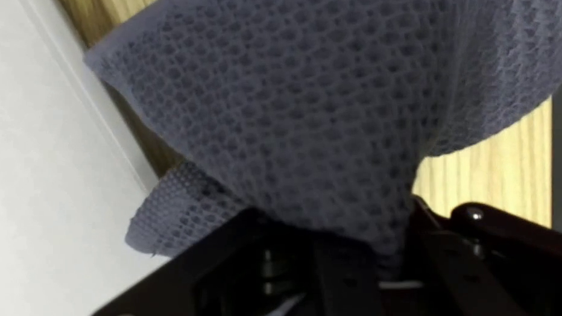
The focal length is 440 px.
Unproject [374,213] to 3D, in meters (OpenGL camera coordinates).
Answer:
(0.023, -0.014, -0.112)

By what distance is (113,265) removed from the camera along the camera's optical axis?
0.238 m

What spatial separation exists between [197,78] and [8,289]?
0.196 metres

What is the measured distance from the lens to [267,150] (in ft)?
0.389

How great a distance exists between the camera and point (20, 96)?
19.9 cm

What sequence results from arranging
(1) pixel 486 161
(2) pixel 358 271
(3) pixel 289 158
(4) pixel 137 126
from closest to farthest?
(2) pixel 358 271 → (3) pixel 289 158 → (4) pixel 137 126 → (1) pixel 486 161

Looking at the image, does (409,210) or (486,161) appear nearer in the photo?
(409,210)

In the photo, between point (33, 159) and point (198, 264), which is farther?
point (33, 159)

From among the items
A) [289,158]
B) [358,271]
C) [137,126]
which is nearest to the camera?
[358,271]

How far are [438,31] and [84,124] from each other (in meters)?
0.162

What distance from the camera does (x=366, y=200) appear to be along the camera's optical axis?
4.41 inches

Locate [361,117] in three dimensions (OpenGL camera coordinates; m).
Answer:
(0.021, 0.011, -0.115)

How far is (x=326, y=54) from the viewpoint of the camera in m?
0.120

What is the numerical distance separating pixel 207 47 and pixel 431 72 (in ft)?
0.207

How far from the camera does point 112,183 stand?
219 mm

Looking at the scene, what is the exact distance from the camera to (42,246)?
23.1 centimetres

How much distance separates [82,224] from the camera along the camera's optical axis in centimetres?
22.7

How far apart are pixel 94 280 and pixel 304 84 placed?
186mm

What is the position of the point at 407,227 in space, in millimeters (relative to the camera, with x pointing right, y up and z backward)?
(33, -18, -117)

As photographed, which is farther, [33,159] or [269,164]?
[33,159]

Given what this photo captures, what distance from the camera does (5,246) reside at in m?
0.230

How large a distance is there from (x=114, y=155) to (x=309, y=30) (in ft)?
0.435
